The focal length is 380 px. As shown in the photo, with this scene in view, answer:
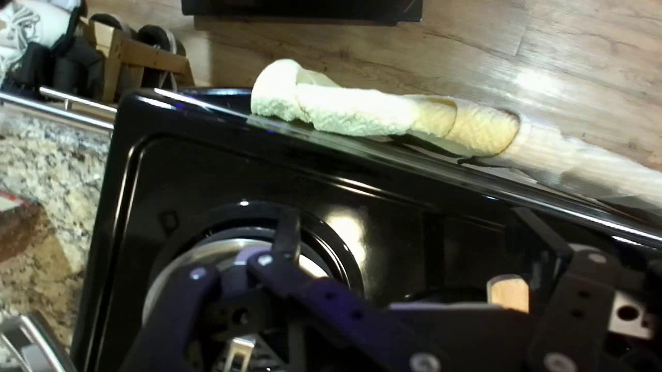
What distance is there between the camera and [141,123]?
0.29 m

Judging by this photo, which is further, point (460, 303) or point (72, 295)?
point (72, 295)

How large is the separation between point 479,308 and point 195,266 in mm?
78

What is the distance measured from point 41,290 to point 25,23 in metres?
0.52

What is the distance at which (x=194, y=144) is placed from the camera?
0.30m

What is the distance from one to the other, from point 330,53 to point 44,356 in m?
1.11

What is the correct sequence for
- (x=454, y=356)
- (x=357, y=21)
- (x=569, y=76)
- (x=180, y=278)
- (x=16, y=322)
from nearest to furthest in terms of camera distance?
(x=454, y=356) → (x=180, y=278) → (x=16, y=322) → (x=357, y=21) → (x=569, y=76)

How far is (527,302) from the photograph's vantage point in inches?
9.57

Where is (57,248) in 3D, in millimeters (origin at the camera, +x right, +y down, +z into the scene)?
(-270, 61, 372)

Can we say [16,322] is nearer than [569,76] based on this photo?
Yes

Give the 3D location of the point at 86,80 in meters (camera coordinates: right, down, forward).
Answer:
(-0.450, -0.195, 0.692)

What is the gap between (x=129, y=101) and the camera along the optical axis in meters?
0.29

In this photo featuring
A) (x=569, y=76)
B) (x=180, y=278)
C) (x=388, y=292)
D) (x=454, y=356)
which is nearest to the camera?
(x=454, y=356)

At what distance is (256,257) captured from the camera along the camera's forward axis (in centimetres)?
11.4

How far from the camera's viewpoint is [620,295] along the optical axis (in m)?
0.11

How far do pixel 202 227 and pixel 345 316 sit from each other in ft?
0.83

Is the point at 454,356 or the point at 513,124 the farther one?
the point at 513,124

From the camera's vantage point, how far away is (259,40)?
1.16m

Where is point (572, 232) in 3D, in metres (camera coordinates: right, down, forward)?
(0.208, 0.040, 0.330)

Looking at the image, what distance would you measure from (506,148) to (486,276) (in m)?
0.13

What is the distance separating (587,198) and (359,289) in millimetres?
294

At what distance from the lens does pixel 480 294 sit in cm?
34.6

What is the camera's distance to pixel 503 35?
1220mm
